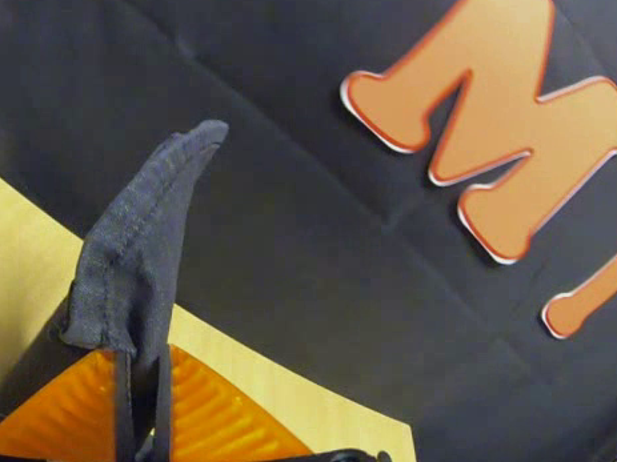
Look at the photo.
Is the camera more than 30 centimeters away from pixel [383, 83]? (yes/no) Yes.
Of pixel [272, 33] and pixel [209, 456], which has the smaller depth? Pixel [209, 456], by the look of it.
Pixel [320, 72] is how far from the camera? It's 40.9 centimeters away.
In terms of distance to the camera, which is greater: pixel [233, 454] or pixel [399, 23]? Pixel [399, 23] is further away.
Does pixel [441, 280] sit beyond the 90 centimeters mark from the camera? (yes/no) No.
